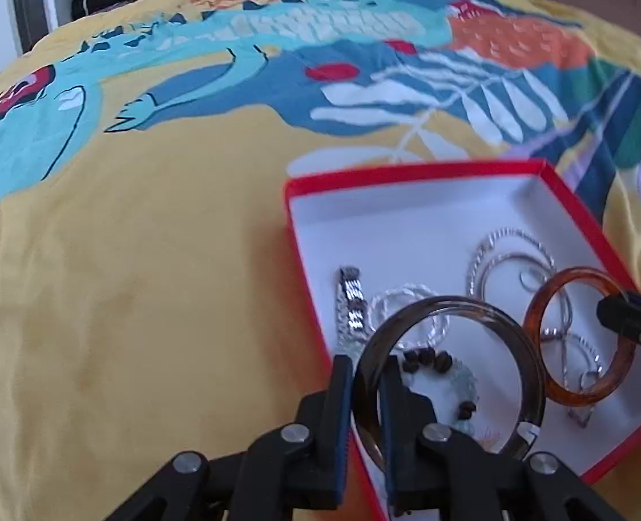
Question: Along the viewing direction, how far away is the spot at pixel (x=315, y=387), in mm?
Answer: 165 mm

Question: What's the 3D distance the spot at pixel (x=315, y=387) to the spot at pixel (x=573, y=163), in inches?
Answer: 12.7 in

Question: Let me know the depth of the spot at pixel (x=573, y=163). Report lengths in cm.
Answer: 27.5 cm

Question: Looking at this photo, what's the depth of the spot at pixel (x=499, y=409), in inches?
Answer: 6.1 in

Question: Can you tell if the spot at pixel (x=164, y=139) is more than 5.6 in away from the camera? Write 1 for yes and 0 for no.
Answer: 1

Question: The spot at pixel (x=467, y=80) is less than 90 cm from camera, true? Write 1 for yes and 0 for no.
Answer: 1

